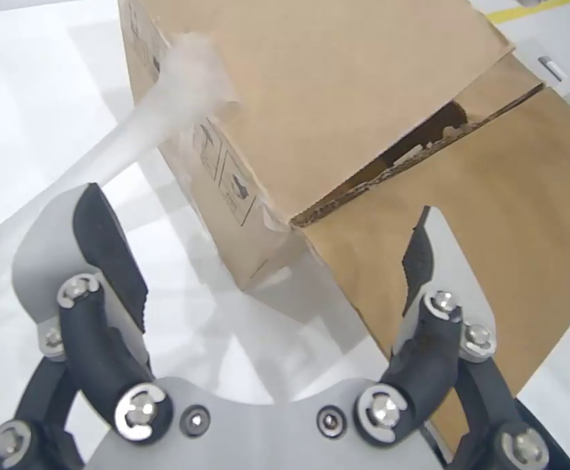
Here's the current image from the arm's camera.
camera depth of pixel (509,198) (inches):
8.2
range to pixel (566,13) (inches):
92.0
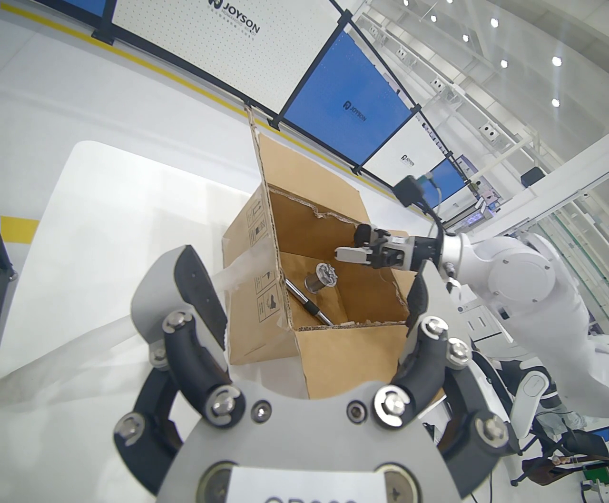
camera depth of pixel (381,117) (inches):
105.1
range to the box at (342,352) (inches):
10.6
